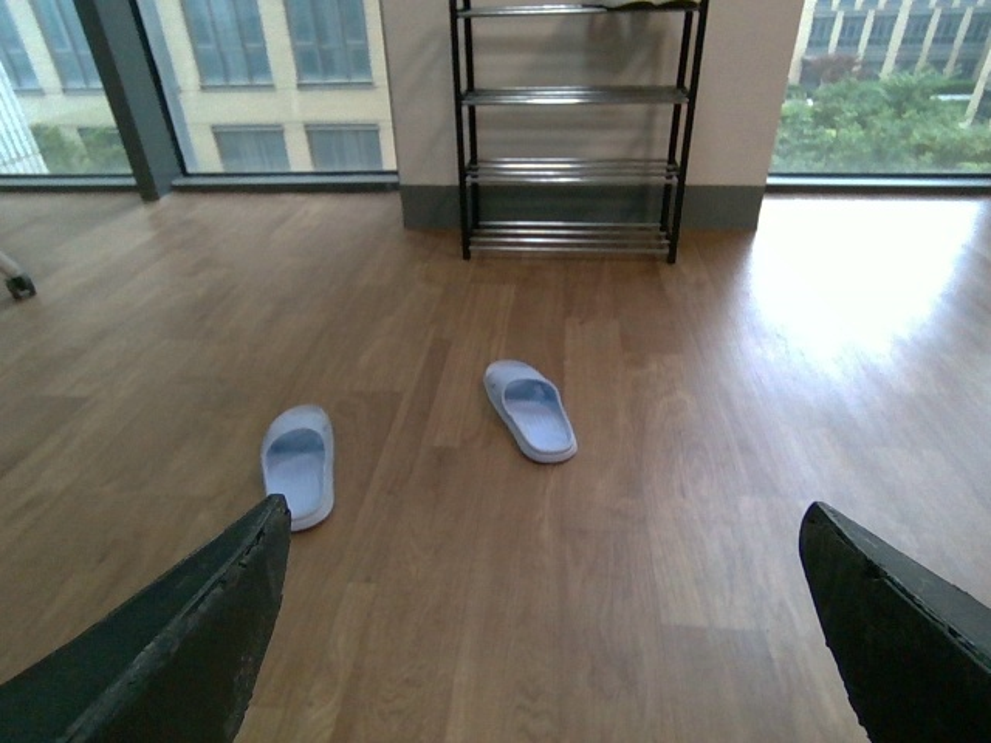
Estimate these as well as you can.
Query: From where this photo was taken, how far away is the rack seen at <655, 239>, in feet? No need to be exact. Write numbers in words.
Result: Five feet.
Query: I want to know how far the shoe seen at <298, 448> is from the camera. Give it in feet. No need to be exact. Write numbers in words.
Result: Three feet.
